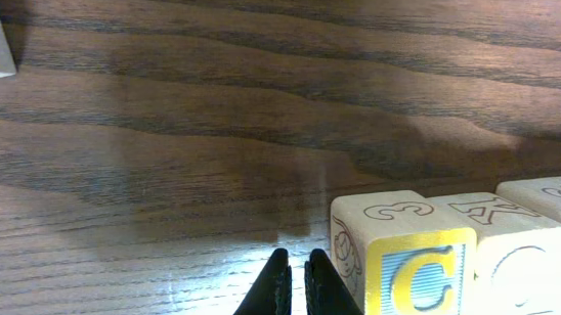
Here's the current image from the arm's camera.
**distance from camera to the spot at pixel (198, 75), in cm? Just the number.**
9.3

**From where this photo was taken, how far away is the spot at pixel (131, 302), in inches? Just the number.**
4.1

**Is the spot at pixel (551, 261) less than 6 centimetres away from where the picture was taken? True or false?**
false

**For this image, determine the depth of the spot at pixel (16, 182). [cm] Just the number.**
9.3

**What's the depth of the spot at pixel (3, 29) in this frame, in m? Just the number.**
0.085

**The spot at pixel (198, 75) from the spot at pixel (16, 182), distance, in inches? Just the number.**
2.2

